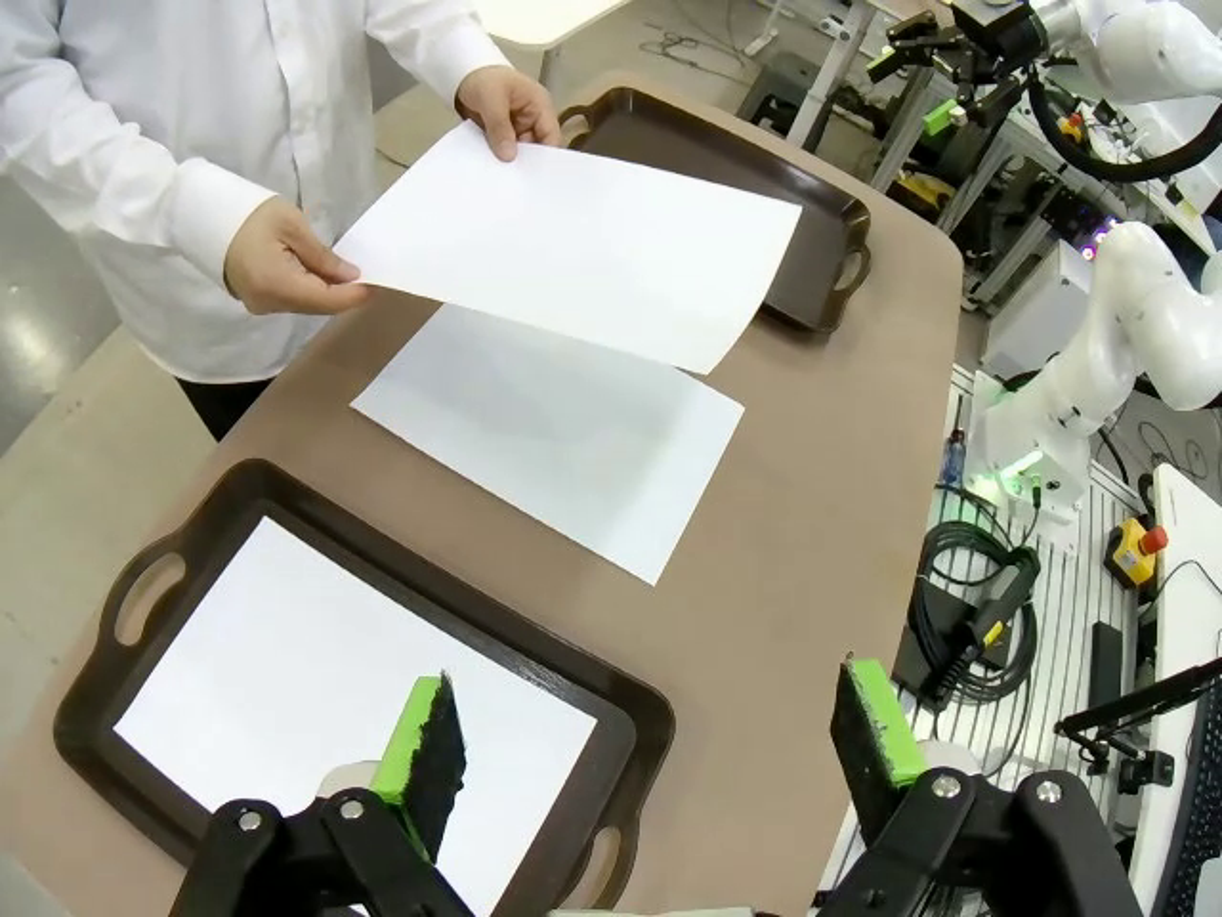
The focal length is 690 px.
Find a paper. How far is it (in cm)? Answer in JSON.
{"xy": [638, 258], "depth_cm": 44.6}
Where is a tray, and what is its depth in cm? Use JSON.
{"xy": [634, 125], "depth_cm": 84.3}
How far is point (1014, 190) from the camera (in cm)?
206.7
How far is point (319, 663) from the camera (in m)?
0.452
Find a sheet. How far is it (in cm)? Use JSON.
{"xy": [600, 440], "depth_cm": 60.3}
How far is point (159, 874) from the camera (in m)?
0.353
